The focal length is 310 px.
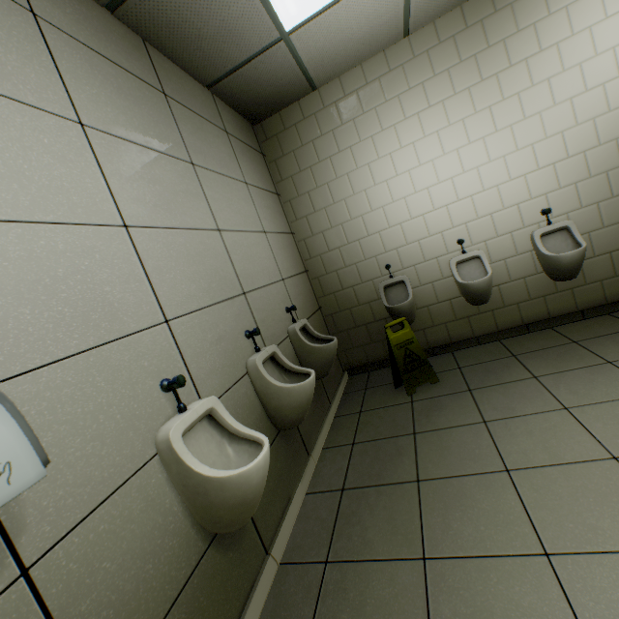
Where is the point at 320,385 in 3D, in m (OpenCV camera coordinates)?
(0.11, 0.76, 3.11)

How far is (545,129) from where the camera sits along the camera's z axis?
9.73ft

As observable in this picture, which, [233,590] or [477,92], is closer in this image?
[233,590]

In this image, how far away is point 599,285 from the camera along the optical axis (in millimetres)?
3111

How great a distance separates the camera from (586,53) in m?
2.78

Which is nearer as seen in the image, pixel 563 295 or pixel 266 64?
pixel 266 64

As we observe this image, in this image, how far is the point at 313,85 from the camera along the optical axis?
11.0 feet

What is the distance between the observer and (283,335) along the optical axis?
2.69m

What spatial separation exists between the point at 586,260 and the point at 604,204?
1.76ft

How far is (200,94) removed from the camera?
263 centimetres

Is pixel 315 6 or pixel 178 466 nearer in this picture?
pixel 178 466

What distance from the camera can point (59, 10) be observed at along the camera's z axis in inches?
59.1

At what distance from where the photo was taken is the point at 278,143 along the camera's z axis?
12.1ft

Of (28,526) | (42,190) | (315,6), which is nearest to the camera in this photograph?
(28,526)

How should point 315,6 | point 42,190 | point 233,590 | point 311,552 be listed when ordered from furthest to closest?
point 315,6 > point 311,552 > point 233,590 > point 42,190

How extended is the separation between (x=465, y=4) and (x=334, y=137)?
1633 millimetres

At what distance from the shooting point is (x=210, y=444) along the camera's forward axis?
1.48m

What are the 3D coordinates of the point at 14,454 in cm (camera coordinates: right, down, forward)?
(-66, 32, 69)

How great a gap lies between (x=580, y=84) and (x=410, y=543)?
157 inches

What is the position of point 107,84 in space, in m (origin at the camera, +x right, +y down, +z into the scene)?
(-1.07, -1.20, 1.65)

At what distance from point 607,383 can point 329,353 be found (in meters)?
2.00

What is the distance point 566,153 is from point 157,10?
358 cm

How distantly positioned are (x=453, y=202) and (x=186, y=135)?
2.66 metres
